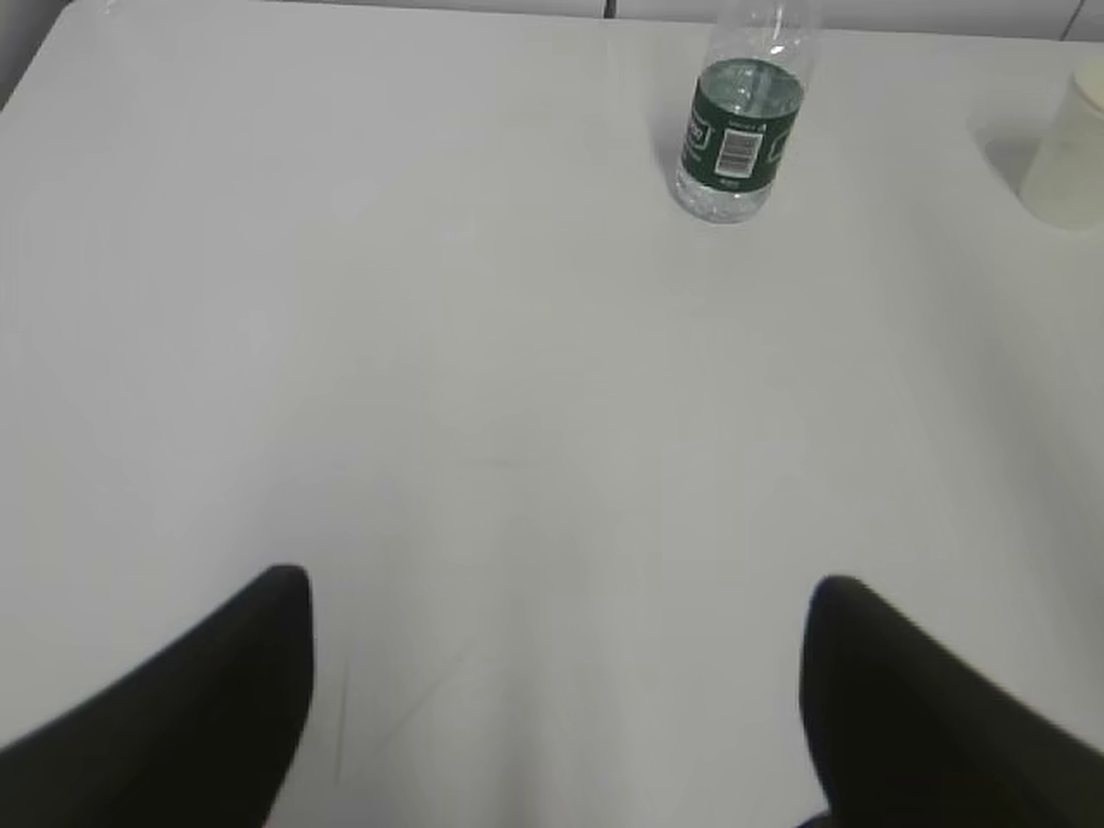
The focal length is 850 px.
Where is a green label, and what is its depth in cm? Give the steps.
Position in the image: (730, 150)
Endpoints: (686, 129), (781, 156)
Apparent span = sqrt((781 - 686)^2 + (156 - 129)^2) = 99 px
Real span ≈ 5.6 cm
Distance from the camera = focal length * real span / apparent span = 850 * 5.6 / 99 = 48.1 cm
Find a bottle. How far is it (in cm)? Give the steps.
Position in the image: (761, 56)
Endpoints: (697, 90), (794, 120)
Apparent span = sqrt((794 - 697)^2 + (120 - 90)^2) = 102 px
Real span ≈ 5.6 cm
Distance from the camera = focal length * real span / apparent span = 850 * 5.6 / 102 = 46.7 cm
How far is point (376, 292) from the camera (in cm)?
46.3
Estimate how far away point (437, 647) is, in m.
0.34
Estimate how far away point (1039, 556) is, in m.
0.39
